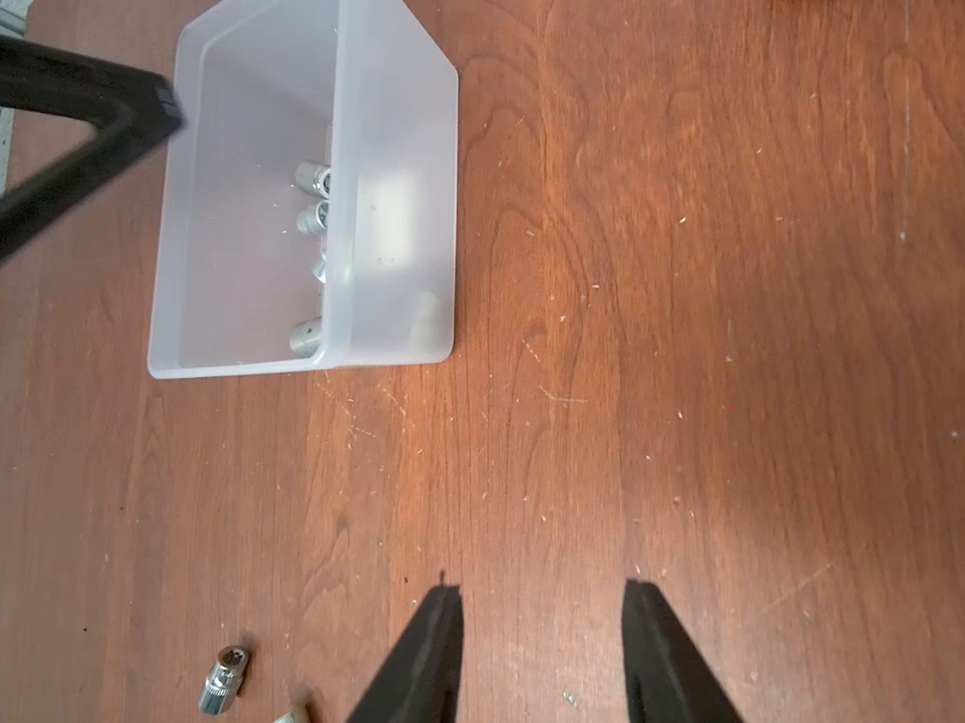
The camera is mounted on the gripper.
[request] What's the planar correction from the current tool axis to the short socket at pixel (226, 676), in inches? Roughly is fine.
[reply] 6 to the left, then 7 down
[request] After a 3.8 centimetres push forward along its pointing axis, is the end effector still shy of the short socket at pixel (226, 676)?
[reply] Yes.
